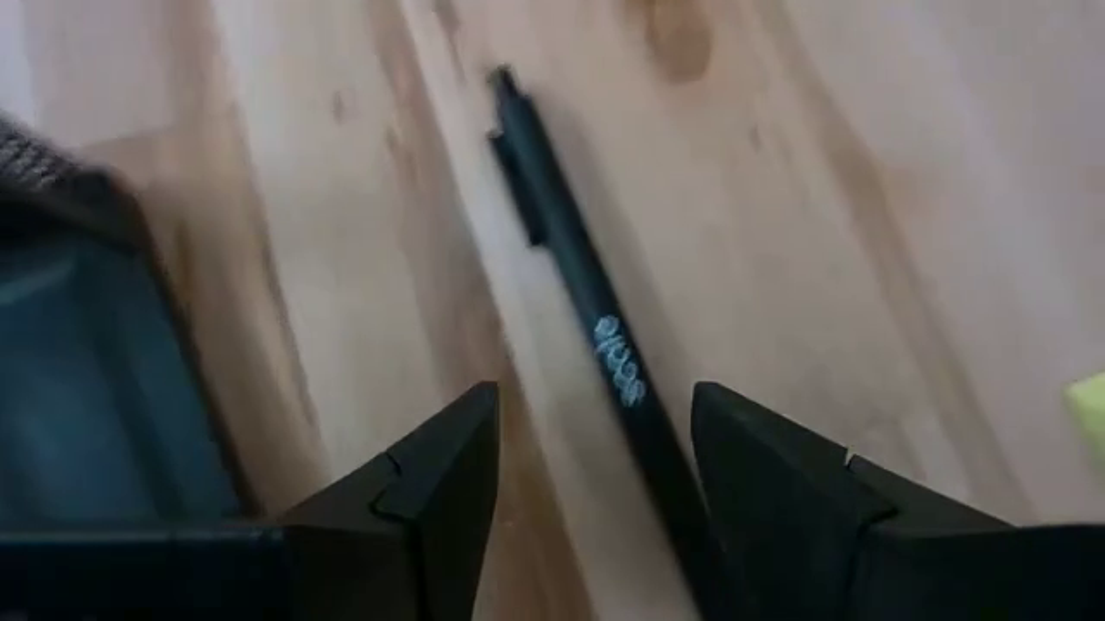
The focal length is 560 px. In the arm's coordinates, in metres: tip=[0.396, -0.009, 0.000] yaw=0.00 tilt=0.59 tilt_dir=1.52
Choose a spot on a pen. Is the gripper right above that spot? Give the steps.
Pen: pixel (579, 295)
Going straight down, the gripper lands at: (599, 417)
Gap right in the picture ≈ -0.004 m
Gap up in the picture ≈ 0.026 m
Picture right, in the arm's axes = (cos(yaw), sin(yaw)) = (cos(0.00), sin(0.00)) = (1.000, 0.000)
Picture up, in the arm's axes = (-sin(yaw), cos(yaw)) = (0.000, 1.000)
Move = gap right × picture right + gap up × picture up = -0.004 × (1.000, 0.000) + 0.026 × (0.000, 1.000) = (-0.004, 0.026) m
Goal = tip + move = (0.396, -0.009) + (-0.004, 0.026) = (0.392, 0.017) m
Distance to move = √((-0.004)² + 0.026²) = 0.026 m
Lined up (within 0.02 m)? 0.026 ≥ 0.02, so no
